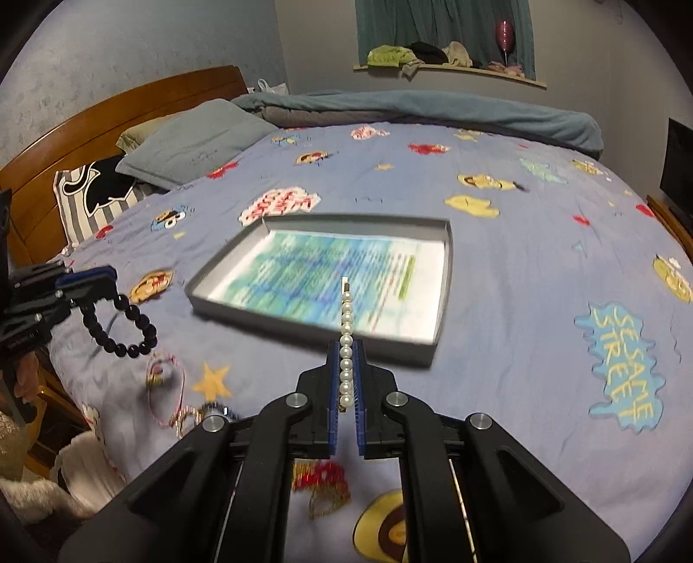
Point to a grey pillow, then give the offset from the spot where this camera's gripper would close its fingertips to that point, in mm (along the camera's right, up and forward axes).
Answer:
(195, 140), offset (-585, 606, 697)

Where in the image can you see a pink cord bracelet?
[167,390]

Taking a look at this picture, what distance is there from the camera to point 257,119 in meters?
1.097

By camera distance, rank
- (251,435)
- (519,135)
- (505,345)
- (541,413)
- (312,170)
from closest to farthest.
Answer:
1. (251,435)
2. (541,413)
3. (505,345)
4. (312,170)
5. (519,135)

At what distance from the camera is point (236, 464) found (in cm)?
6.3

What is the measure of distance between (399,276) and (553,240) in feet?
0.843

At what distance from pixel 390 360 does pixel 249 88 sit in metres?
2.162

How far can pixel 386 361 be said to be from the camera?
0.713ft

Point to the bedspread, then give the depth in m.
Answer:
(520, 268), 0.274 m

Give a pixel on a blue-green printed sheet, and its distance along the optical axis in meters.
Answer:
[321, 276], 0.323 meters

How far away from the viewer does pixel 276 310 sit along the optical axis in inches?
11.48

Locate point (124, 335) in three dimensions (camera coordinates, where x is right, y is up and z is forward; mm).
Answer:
(-314, -74, 283)

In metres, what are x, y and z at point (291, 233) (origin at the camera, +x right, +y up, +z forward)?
(-0.081, 0.081, 0.411)

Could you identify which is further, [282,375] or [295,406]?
[282,375]

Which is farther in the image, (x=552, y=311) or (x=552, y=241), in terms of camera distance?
(x=552, y=241)

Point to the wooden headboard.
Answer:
(130, 108)

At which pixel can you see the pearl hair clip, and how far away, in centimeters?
(345, 347), 11.7 centimeters

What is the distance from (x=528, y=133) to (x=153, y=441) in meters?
1.347

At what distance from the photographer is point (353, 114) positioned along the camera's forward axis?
1015mm

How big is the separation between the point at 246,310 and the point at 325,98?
1223 millimetres

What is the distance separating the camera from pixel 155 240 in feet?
1.607

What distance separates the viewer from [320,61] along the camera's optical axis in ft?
5.679

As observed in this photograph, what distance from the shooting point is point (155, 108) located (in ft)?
2.954
